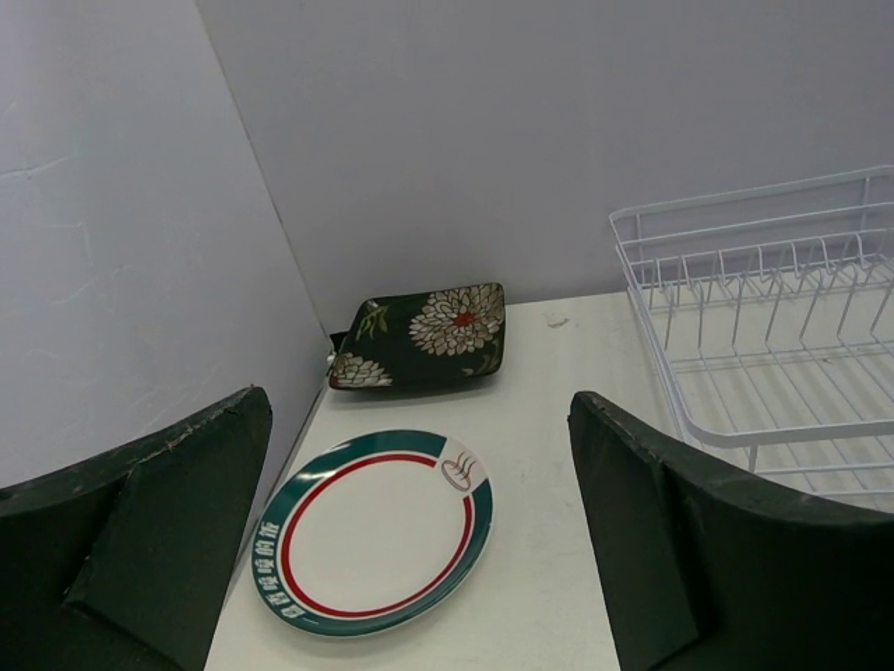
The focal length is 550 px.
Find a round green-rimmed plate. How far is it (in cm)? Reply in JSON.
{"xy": [377, 530], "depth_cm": 44.5}
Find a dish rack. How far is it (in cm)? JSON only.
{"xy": [759, 287], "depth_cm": 61.4}
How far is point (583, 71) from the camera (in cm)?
56.3
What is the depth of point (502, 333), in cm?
61.8
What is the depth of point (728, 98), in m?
0.561
